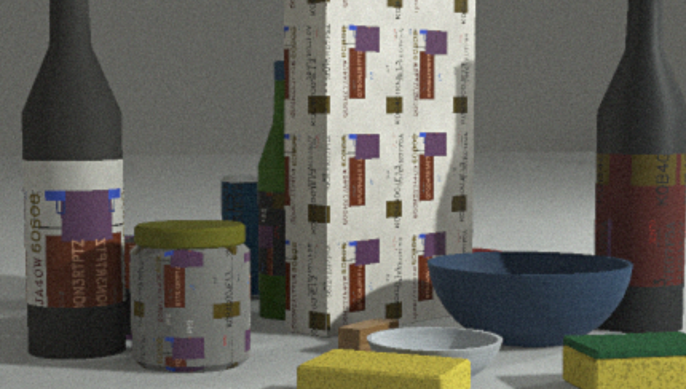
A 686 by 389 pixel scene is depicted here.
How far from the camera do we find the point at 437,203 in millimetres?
1157

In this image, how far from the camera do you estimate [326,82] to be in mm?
1049

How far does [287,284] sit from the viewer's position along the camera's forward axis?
1.092 metres

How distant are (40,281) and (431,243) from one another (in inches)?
14.11

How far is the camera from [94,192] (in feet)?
3.176

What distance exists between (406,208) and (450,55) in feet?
0.479

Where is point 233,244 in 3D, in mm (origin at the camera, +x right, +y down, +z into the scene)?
(-79, 36, 929)

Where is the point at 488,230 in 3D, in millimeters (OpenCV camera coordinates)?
(228, 56, 2026)

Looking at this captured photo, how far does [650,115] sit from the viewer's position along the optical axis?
3.520 ft

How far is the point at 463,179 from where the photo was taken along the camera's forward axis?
1182 millimetres

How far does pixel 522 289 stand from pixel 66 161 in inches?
13.97

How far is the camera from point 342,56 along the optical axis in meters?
1.061

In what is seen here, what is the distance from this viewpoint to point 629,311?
1086mm

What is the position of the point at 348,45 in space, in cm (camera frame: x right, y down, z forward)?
(0.4, -12.2, 106.5)

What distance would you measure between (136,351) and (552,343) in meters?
0.327

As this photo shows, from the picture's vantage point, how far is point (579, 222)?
2168 millimetres
